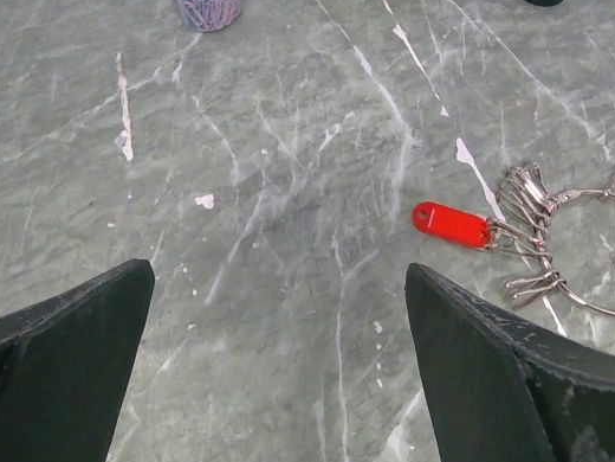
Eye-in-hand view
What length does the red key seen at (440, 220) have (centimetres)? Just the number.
4.9

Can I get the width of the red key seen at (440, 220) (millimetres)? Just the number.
20

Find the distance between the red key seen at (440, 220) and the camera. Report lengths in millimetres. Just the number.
287

